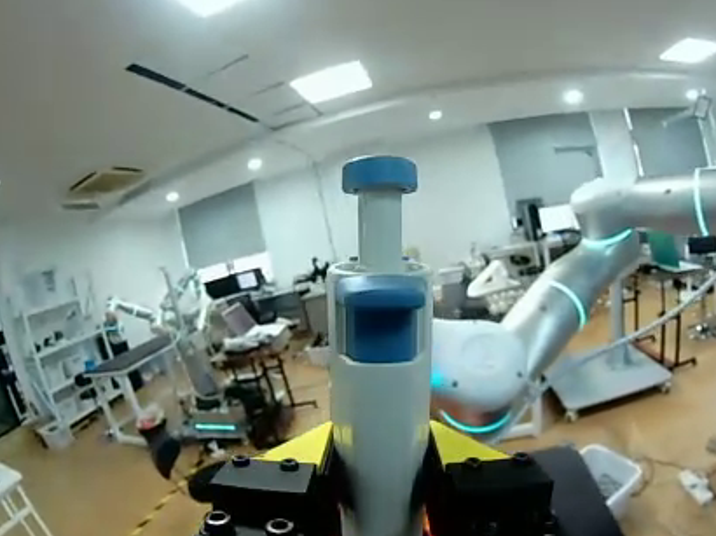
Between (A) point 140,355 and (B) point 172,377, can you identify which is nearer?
(A) point 140,355

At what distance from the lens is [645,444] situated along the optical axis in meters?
1.317

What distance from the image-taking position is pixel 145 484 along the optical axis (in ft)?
6.595

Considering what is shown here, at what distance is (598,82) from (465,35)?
7.320 ft

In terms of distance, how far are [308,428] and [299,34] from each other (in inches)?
107.33

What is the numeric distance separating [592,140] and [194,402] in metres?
6.172

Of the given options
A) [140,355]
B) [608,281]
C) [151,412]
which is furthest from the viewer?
[140,355]

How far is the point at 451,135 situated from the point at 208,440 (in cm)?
485.3

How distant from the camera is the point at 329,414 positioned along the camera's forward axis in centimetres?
272.9

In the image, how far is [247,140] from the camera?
147.99 inches

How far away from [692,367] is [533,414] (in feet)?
4.468

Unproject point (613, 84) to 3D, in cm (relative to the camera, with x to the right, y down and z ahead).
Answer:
(306.1, -230.4, 332.2)

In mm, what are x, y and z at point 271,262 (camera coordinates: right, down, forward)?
(-1352, -87, 5712)

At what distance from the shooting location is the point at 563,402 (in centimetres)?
187.2

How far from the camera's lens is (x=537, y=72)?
123.44 inches

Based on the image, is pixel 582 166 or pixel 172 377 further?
pixel 582 166

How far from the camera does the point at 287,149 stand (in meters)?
4.346

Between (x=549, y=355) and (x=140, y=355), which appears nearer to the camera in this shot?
(x=549, y=355)

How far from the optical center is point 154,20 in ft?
4.497

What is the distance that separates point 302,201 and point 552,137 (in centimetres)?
393.5

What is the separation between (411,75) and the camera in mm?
3048

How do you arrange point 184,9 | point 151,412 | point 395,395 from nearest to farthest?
point 395,395
point 184,9
point 151,412

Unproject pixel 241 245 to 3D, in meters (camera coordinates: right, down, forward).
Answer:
(-1.859, -0.373, 5.748)
